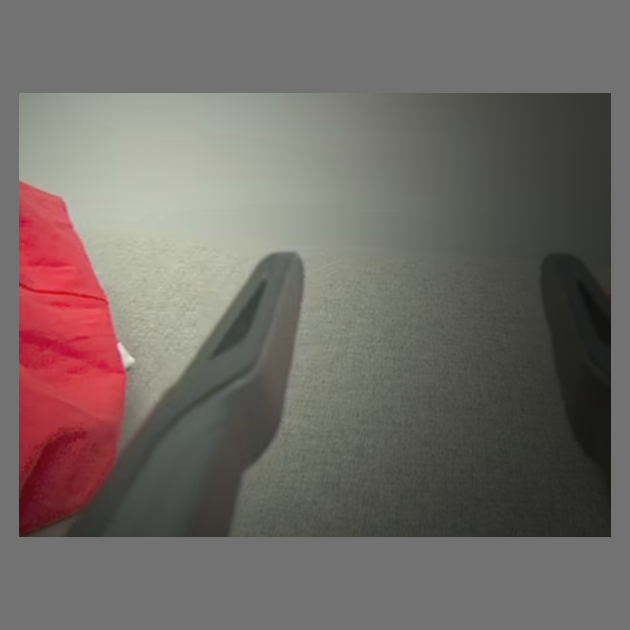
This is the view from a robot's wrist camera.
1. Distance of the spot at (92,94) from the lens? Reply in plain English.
736mm.
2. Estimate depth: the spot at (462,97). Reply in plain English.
Maybe 638mm.
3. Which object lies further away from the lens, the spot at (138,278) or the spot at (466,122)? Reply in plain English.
The spot at (466,122) is more distant.
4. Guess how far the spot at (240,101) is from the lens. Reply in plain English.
Looks like 701mm.
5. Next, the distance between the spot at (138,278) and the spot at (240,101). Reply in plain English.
I get 354mm.
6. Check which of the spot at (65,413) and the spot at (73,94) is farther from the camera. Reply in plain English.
Probably the spot at (73,94).
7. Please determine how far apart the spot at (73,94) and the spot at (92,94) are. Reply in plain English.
Close to 23mm.
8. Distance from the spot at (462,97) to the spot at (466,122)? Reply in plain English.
About 29mm, straight-line.
